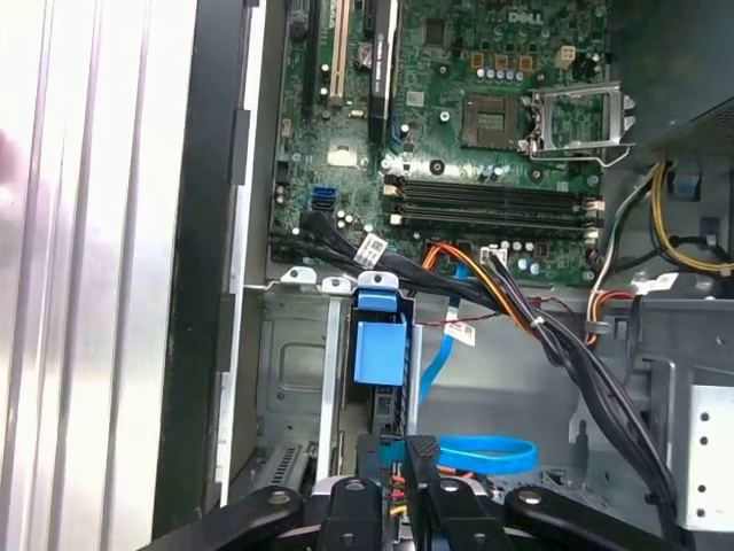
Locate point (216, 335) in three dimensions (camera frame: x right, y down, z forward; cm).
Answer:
(-5.9, 2.1, 17.9)

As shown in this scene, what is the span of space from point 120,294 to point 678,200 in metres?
0.442

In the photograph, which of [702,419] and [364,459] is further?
[702,419]

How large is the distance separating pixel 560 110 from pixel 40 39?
0.416 meters

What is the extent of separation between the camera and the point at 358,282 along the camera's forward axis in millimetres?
196

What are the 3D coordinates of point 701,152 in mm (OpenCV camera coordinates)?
(229, -89, 306)

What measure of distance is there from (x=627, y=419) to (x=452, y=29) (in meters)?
0.297

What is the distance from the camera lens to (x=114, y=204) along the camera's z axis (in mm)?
357

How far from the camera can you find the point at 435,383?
0.353 meters

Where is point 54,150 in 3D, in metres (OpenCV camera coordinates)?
(-0.248, -0.105, 0.359)

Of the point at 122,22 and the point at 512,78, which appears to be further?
the point at 122,22

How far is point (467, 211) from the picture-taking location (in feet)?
1.077

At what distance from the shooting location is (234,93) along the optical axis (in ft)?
0.599

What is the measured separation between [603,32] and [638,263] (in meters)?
0.180

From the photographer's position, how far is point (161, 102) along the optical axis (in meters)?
0.361

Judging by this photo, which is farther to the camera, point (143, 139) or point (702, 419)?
point (143, 139)

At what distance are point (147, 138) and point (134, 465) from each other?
0.257m

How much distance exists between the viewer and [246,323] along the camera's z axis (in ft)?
0.980

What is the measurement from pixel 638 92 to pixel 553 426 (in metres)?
0.251

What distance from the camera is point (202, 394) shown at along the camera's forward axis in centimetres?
17.7

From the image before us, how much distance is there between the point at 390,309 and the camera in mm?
195

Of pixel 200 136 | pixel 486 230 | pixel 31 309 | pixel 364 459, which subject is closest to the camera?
pixel 364 459

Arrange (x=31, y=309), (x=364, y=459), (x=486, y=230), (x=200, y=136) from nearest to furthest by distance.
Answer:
1. (x=364, y=459)
2. (x=200, y=136)
3. (x=486, y=230)
4. (x=31, y=309)
